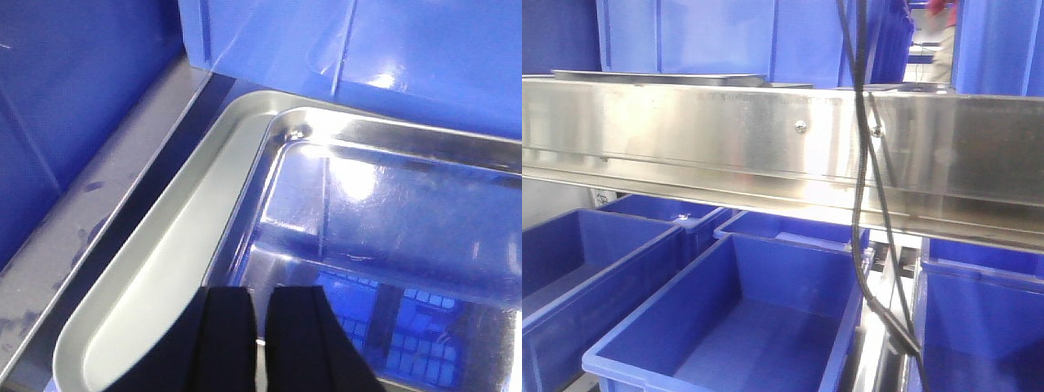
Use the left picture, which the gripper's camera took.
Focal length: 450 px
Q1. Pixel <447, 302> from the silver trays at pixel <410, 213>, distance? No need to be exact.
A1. About 7 cm.

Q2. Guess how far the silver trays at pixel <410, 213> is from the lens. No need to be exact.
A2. It's roughly 31 cm from the lens.

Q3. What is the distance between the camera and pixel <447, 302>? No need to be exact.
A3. Somewhere near 27 cm.

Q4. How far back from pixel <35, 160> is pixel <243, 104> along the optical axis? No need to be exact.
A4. About 10 cm further away.

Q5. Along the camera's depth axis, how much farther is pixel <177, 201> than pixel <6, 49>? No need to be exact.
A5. Around 7 cm, I think.

